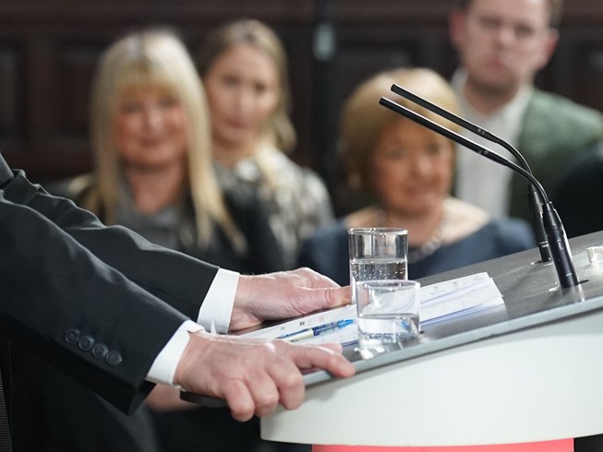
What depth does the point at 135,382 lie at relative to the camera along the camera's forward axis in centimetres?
345

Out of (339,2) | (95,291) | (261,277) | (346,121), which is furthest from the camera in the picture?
(339,2)

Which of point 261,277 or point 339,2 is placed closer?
point 261,277

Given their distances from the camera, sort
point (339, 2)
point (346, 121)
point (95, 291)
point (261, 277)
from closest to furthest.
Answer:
point (95, 291)
point (261, 277)
point (346, 121)
point (339, 2)

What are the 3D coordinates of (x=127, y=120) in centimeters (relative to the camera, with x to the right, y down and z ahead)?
(-40, -24, 769)

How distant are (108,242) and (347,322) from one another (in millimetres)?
503

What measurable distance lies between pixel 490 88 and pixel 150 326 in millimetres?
5545

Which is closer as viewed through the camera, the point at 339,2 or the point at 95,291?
the point at 95,291

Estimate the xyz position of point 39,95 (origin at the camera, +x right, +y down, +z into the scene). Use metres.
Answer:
(-0.89, -0.44, 11.46)

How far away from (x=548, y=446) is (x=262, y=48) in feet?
17.0

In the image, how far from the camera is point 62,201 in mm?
4379

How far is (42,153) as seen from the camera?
11.5 meters

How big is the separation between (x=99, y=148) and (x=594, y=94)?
13.2 feet

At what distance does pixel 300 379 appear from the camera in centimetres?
339

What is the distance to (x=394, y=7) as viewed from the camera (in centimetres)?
1141

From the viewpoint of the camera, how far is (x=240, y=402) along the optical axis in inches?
133

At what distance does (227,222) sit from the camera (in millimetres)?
7631

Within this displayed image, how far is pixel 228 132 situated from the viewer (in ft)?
29.2

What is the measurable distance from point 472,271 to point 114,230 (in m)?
0.49

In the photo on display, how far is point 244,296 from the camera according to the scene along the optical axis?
4.16 metres

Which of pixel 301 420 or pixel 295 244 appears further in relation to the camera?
pixel 295 244

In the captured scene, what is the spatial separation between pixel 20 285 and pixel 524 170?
614 millimetres

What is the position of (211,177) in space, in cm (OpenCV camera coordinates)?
(-20, -11, 769)
